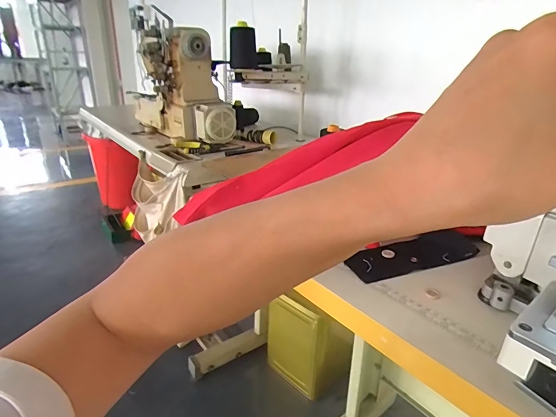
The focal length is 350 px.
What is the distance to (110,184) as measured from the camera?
2.188m

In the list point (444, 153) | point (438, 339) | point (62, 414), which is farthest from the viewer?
point (438, 339)

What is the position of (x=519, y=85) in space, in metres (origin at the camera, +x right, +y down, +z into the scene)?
(0.087, -0.045, 0.127)

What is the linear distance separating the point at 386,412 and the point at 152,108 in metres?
1.159

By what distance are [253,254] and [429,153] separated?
0.319 ft

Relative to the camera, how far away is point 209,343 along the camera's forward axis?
1.257 m

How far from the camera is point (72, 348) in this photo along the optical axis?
207 mm

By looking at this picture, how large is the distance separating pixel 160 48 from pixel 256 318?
91.4cm

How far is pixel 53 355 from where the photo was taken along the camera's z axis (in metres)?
0.203

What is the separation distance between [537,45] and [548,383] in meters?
0.226

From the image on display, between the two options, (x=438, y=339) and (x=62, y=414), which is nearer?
(x=62, y=414)

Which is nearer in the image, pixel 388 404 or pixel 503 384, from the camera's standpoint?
pixel 503 384

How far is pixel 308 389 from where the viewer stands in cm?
110.3

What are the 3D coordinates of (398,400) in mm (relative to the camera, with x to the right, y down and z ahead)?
(350, 558, 1022)

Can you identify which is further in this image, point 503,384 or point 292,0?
point 292,0

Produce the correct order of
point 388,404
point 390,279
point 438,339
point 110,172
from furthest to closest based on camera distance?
1. point 110,172
2. point 388,404
3. point 390,279
4. point 438,339

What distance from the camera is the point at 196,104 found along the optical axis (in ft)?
3.286

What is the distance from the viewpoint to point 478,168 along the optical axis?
0.432 feet

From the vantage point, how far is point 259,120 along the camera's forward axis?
1.421 m

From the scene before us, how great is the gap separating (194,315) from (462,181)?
6.29 inches

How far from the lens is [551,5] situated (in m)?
0.739

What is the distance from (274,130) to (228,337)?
757 millimetres

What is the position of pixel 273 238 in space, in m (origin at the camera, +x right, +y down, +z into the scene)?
(-0.002, 0.015, 0.176)
